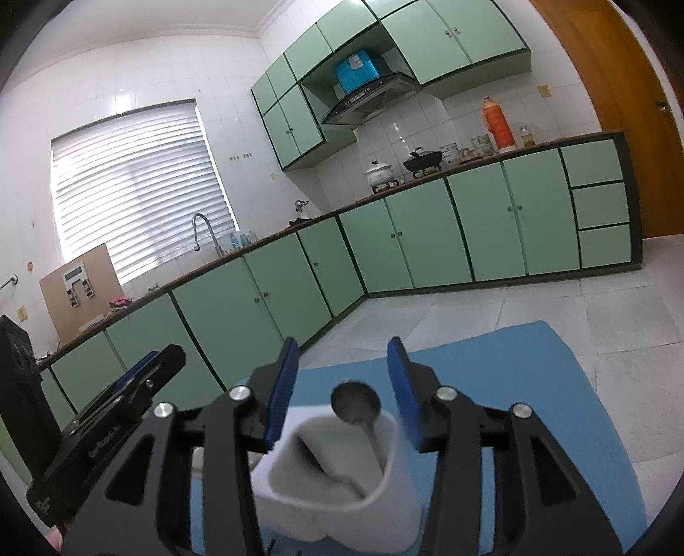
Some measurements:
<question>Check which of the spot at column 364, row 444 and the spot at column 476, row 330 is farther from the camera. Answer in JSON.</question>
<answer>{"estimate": "spot at column 476, row 330"}</answer>
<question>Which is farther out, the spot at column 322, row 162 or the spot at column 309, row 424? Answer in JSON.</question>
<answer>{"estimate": "spot at column 322, row 162"}</answer>
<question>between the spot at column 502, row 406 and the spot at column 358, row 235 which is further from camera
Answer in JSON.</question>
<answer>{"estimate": "spot at column 358, row 235"}</answer>
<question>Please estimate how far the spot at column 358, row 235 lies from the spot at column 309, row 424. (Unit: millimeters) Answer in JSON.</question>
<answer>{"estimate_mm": 1901}</answer>
